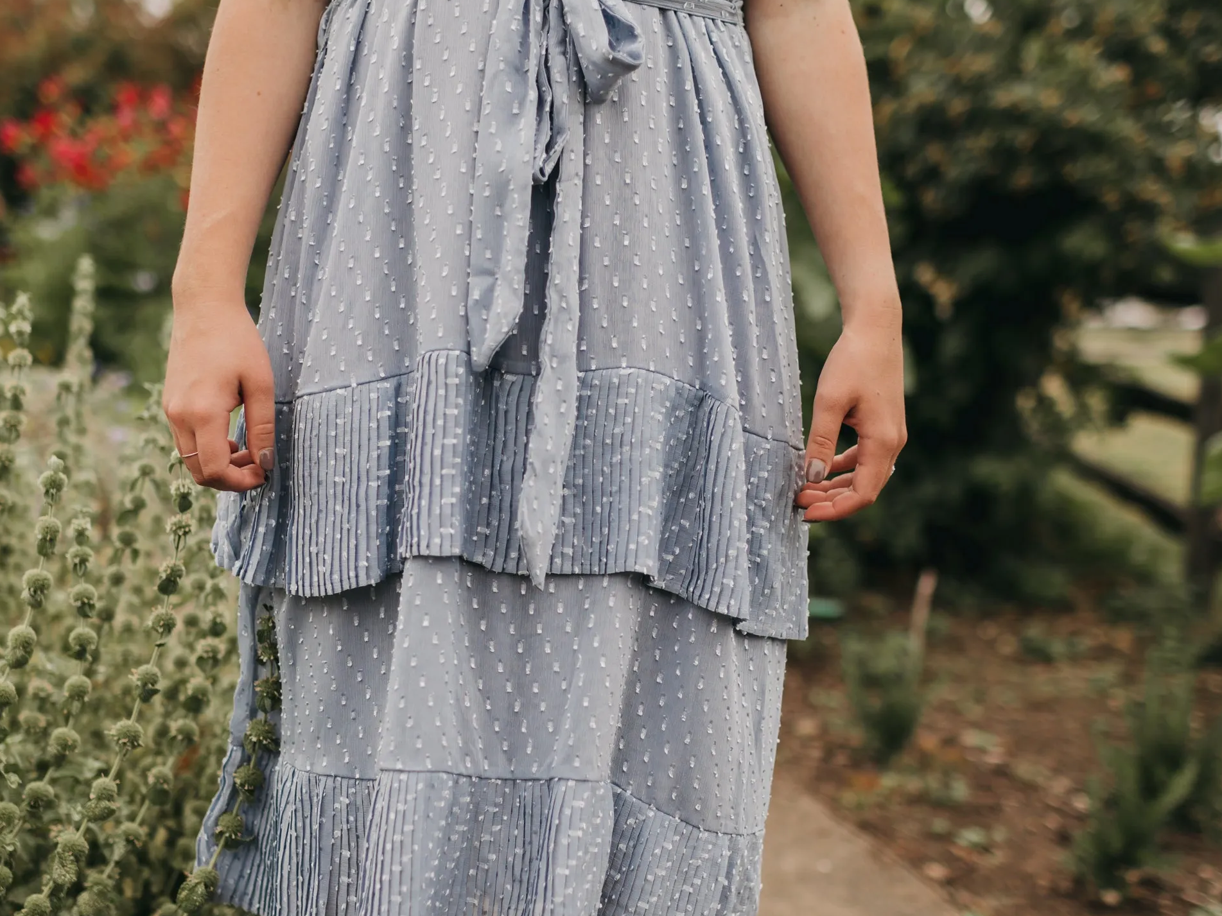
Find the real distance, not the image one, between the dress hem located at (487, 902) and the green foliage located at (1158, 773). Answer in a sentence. From the dress hem located at (487, 902) to the green foliage located at (1158, 773) it is 125cm.
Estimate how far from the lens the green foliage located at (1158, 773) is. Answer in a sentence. The distance between the lens and the green foliage located at (1158, 773) is 222cm.
